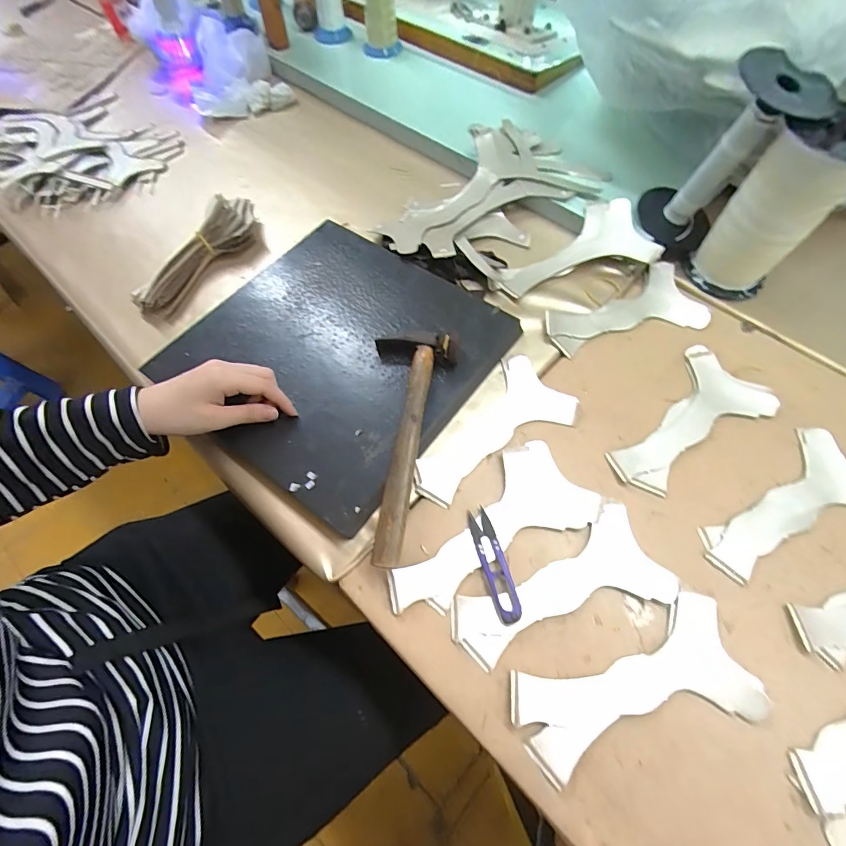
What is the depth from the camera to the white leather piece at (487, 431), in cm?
45.0
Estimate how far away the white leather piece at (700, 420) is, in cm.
44.1
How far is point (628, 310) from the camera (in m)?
0.495
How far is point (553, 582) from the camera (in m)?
0.371
